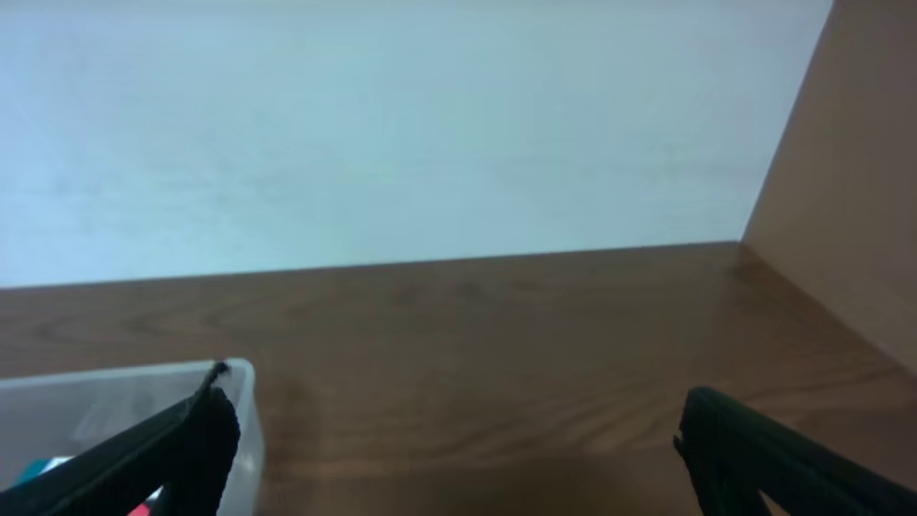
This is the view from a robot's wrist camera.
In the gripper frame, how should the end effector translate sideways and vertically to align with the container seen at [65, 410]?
left: 325 millimetres / down: 205 millimetres
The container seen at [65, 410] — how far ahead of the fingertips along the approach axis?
about 220 millimetres
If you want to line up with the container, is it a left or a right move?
left
